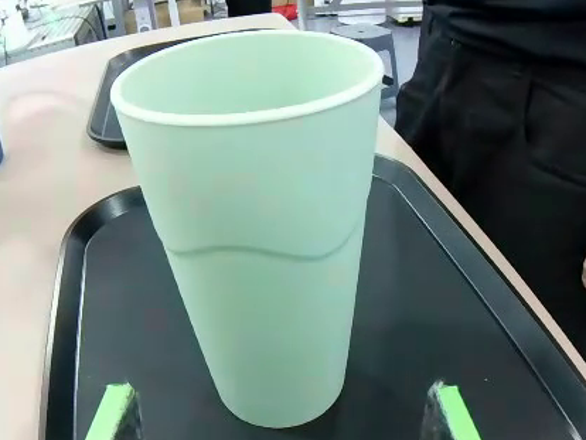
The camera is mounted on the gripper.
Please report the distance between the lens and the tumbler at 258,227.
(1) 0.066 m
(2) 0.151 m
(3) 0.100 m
(2)
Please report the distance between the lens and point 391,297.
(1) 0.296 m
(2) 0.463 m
(1)
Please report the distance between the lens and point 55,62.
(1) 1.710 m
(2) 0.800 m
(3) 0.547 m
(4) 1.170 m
(2)
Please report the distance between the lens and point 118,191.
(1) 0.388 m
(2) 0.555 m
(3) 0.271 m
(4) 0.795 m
(1)
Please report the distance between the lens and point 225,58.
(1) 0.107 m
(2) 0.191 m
(2)
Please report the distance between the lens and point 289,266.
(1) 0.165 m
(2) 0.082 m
(1)
